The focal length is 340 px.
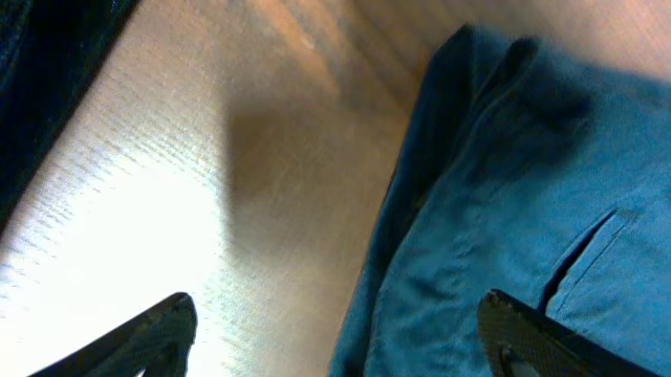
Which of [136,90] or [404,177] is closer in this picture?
[136,90]

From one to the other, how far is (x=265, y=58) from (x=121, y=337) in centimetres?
11.3

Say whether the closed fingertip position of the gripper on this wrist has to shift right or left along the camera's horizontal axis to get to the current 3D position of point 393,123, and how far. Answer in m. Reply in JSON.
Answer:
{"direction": "right", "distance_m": 0.027}

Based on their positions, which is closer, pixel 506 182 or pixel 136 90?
pixel 136 90

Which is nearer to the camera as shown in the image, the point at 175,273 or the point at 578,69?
the point at 175,273

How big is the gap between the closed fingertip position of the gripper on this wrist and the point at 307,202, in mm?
69

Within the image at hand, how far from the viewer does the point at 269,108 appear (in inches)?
5.70

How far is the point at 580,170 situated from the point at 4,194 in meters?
0.264

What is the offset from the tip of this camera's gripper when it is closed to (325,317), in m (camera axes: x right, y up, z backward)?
(-0.005, -0.031, -0.075)

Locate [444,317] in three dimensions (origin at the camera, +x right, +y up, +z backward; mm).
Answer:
(58, -71, -186)

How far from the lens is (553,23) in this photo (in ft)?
0.547

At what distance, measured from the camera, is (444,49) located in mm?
157

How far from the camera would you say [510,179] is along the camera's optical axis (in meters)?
0.181

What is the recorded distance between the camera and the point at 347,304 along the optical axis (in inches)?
6.76

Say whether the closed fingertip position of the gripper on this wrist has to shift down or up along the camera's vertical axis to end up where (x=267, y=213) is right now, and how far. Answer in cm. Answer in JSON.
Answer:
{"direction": "up", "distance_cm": 2.3}

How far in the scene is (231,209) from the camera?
150mm

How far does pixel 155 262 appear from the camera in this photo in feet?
0.480

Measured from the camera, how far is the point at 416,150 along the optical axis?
0.164m

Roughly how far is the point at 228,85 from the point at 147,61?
0.031 metres

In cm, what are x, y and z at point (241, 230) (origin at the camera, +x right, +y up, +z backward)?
(-4.3, -1.9, -15.2)

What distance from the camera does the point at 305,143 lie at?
15.1 centimetres

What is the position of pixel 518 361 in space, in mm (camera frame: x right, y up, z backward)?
(43, -42, -81)

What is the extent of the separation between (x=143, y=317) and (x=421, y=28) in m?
0.151

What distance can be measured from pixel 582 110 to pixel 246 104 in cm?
17.2

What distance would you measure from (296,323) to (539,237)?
14.1cm
